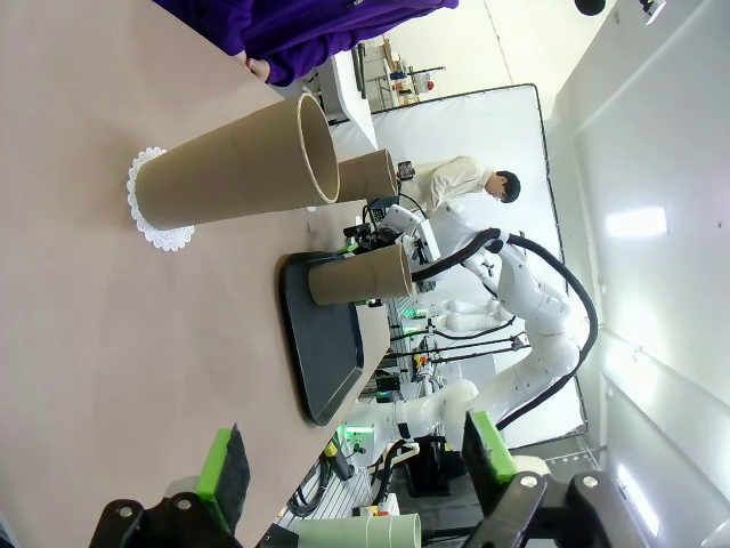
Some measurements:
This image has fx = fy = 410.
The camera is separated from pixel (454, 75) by 4.65 meters.
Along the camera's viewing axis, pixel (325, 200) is 0.29 meters out.
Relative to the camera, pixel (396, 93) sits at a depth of 3.94 meters.
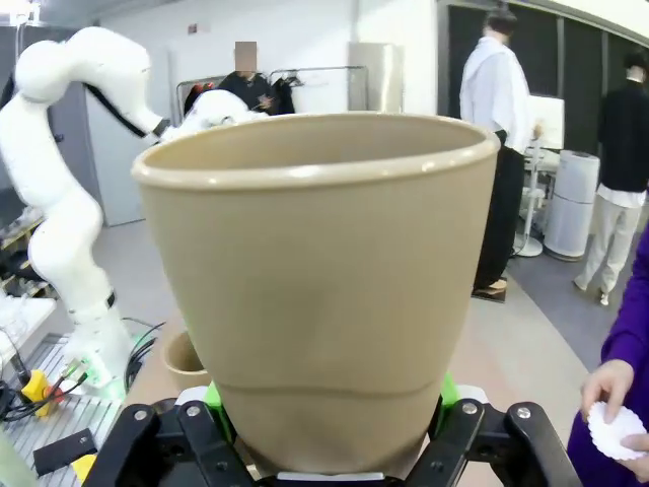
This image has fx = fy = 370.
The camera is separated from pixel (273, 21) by 3.27 meters.
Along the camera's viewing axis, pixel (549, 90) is 3.46 meters out.
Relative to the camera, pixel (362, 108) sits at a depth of 3.71 meters.
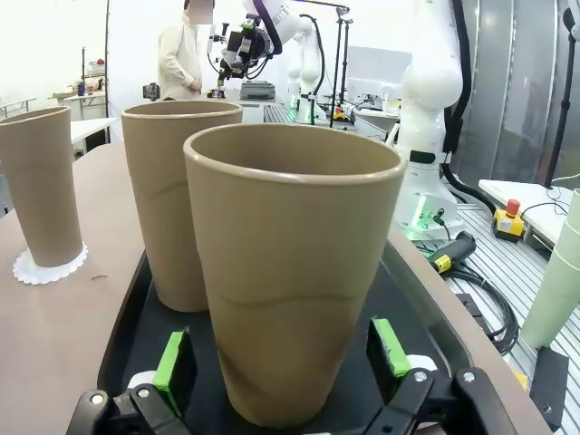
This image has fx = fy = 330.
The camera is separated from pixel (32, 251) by 0.28 meters.
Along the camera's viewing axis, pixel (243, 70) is 0.69 meters out.
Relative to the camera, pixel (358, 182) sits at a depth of 0.09 meters.
